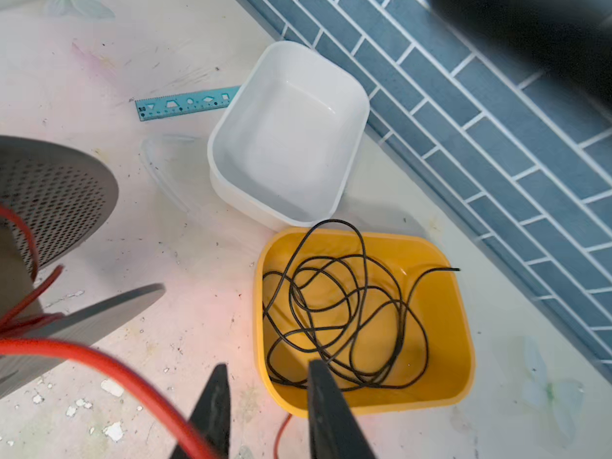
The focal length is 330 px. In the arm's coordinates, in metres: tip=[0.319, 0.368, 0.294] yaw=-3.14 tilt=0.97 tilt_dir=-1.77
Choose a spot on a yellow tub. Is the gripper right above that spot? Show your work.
Yellow tub: pixel (408, 255)
Where the gripper would land: (182, 373)
Gap right in the image: about 0.265 m
Gap up in the image: about 0.122 m
Image right, in the arm's axes = (cos(yaw), sin(yaw)) = (cos(-3.14), sin(-3.14)) = (-1.000, -0.002)
Image up, in the arm's axes = (-sin(yaw), cos(yaw)) = (0.002, -1.000)
Move = gap right * image right + gap up * image up = 0.265 * (-1.000, -0.002) + 0.122 * (0.002, -1.000) = (-0.265, -0.123) m
Goal = tip + move = (0.319, 0.368) + (-0.265, -0.123) = (0.054, 0.245) m
Length of the move = sqrt((-0.265)^2 + (-0.123)^2) = 0.292 m
Lined up (within 0.02 m)? 0.292 >= 0.02, so no
